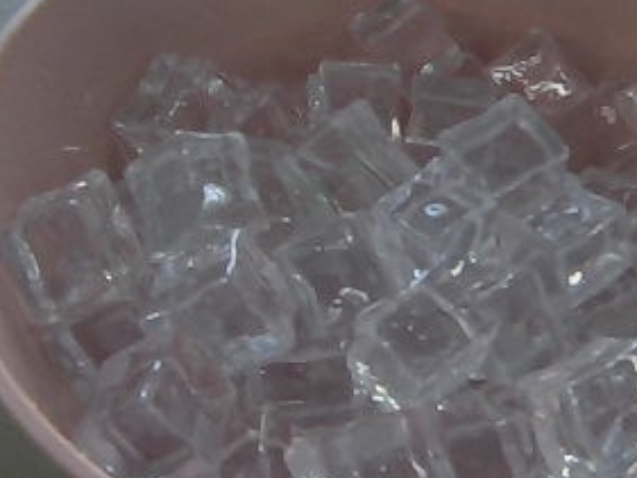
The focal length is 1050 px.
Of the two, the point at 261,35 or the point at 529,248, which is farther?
the point at 261,35

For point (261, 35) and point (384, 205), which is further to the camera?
point (261, 35)

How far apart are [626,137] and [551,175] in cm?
3.9

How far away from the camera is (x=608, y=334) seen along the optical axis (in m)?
0.227

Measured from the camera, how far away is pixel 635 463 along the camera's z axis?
0.200 meters

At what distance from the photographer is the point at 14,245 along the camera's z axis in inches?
8.42

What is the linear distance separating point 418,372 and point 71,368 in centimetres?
6.8

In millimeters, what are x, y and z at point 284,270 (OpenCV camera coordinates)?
(-7, 7, 227)

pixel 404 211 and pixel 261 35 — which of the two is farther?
pixel 261 35

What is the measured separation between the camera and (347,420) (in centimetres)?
21.3

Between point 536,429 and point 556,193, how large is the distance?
0.059 m

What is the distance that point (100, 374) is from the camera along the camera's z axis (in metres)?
0.211

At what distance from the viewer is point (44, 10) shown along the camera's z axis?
235 millimetres

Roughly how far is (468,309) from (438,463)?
0.116 feet

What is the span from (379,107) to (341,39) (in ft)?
0.116

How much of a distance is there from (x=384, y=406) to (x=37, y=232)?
0.077 meters

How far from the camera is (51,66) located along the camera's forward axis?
238 mm

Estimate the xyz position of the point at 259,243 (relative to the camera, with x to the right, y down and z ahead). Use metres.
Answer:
(-0.012, 0.001, 0.229)

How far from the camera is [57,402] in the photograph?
20.4 centimetres

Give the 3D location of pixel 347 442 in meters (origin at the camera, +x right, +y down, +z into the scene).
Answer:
(0.006, 0.040, 0.206)

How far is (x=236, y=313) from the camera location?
0.716ft
